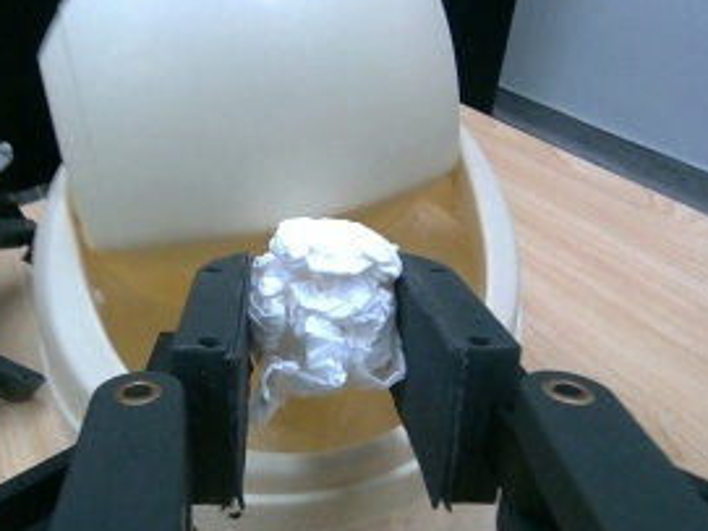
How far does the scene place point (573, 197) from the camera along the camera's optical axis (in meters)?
0.443

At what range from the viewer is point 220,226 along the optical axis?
0.384 ft

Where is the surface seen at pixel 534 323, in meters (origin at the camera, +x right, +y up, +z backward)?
(0.101, -0.033, -0.343)

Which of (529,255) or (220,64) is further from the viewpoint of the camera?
(529,255)

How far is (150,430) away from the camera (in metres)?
0.060

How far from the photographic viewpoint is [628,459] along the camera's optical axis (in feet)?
0.205

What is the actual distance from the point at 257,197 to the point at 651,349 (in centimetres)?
28.2

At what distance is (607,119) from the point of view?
1.587 meters

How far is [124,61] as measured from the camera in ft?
0.359

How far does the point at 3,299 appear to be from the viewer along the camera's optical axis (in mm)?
354

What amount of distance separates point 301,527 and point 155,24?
0.357 ft

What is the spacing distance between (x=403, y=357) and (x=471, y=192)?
63 millimetres

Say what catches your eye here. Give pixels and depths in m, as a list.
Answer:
- crumpled white paper ball (327, 304): 0.092 m
- cream bin (489, 228): 0.144 m

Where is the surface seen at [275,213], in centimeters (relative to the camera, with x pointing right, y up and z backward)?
(-1.7, 1.1, -11.8)

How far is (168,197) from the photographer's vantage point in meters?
0.117

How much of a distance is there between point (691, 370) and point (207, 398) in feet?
1.025

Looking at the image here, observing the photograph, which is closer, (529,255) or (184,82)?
(184,82)

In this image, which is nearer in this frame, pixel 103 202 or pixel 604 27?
pixel 103 202
